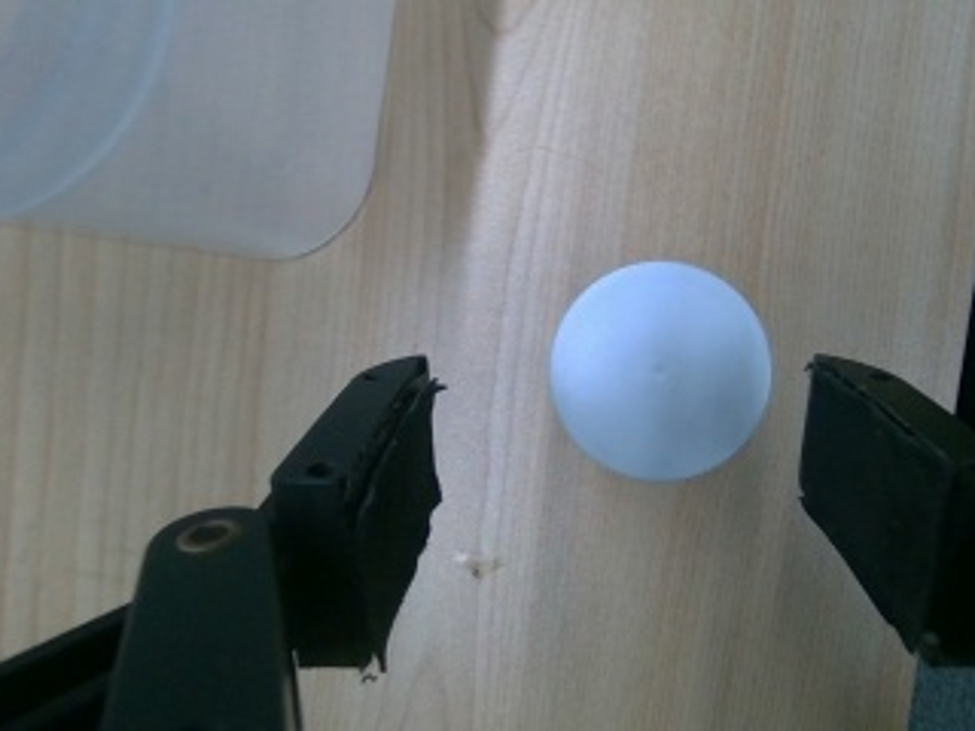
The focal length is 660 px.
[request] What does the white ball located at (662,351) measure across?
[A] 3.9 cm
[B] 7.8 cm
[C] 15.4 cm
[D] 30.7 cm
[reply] A
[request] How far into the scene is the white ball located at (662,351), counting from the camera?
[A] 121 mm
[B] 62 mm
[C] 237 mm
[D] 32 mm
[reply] A
